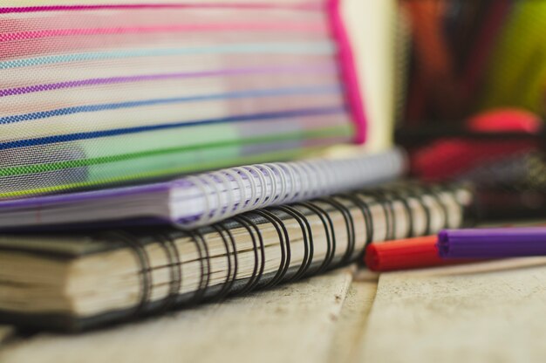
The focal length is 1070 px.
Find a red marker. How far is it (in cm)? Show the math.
Position in the image: (406, 255)
Endpoints: (365, 256), (474, 259)
Size in the image = √((474 - 365)² + (259 - 256)²) = 109 px
Physical size ≈ 3.7 cm
Distance = focal length · physical size / size in the image = 1070 · 3.7 / 109 = 36.3 cm
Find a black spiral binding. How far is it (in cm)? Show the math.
Position in the image: (283, 243)
Endpoints: (139, 279), (453, 190)
Size in the image = √((453 - 139)² + (279 - 190)²) = 326 px
Physical size ≈ 9.9 cm
Distance = focal length · physical size / size in the image = 1070 · 9.9 / 326 = 32.5 cm
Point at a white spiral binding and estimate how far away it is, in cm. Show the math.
Position in the image: (287, 182)
Endpoints: (179, 224), (404, 161)
Size in the image = √((404 - 179)² + (224 - 161)²) = 234 px
Physical size ≈ 7.3 cm
Distance = focal length · physical size / size in the image = 1070 · 7.3 / 234 = 33.4 cm
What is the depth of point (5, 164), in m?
0.335
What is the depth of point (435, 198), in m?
0.406
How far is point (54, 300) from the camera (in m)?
0.287
